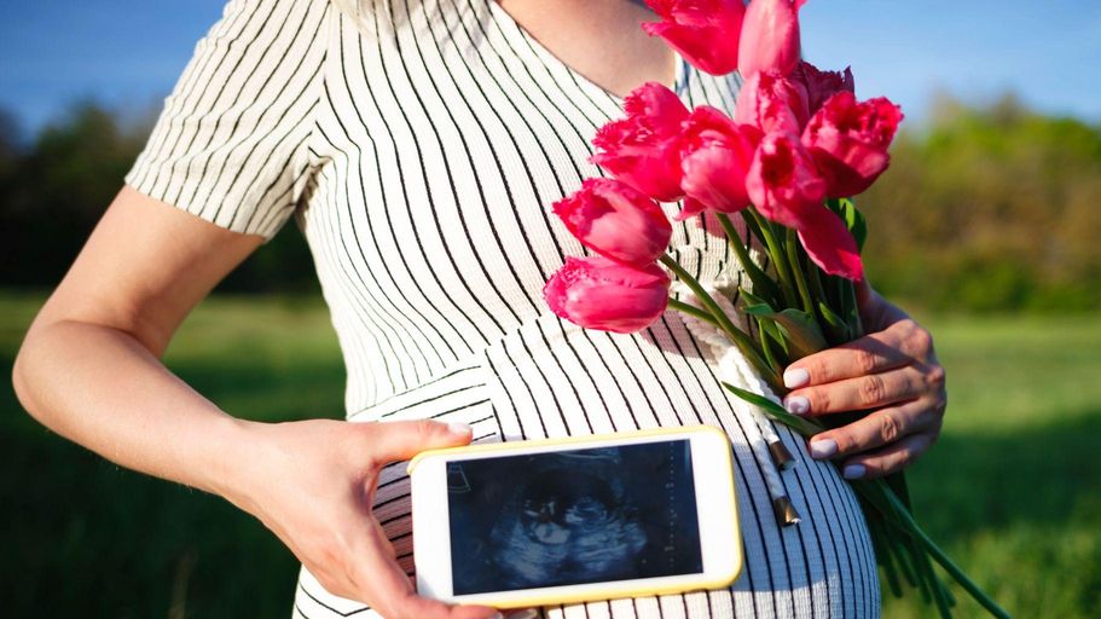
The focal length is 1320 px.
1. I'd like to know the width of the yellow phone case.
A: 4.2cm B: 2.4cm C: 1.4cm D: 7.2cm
D: 7.2cm
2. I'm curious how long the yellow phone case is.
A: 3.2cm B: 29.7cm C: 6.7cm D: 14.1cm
D: 14.1cm
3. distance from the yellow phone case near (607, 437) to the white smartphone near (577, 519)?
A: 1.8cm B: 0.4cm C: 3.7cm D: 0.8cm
C: 3.7cm
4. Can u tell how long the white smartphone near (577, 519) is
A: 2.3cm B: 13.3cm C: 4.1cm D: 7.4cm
B: 13.3cm
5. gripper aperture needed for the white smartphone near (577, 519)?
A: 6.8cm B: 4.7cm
A: 6.8cm
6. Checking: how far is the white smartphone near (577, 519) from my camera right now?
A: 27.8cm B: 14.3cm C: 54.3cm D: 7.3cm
C: 54.3cm
